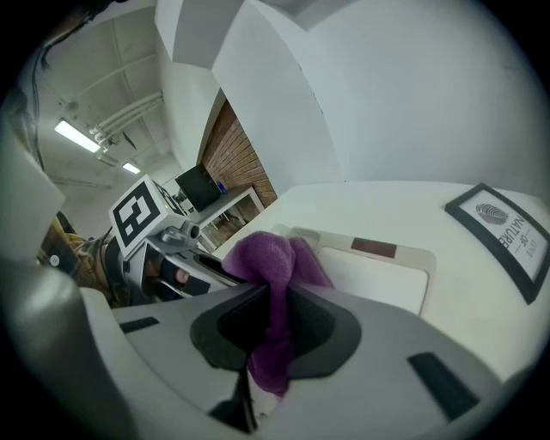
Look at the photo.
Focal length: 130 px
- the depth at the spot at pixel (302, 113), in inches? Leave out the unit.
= 12.6
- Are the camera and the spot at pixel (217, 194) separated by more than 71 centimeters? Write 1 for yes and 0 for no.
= 1
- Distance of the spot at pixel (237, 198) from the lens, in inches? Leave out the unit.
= 47.8
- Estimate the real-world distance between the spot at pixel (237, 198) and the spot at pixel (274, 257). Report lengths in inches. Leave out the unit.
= 46.9
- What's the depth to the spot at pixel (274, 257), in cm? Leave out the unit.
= 10.6
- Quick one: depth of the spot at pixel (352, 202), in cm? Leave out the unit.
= 28.1
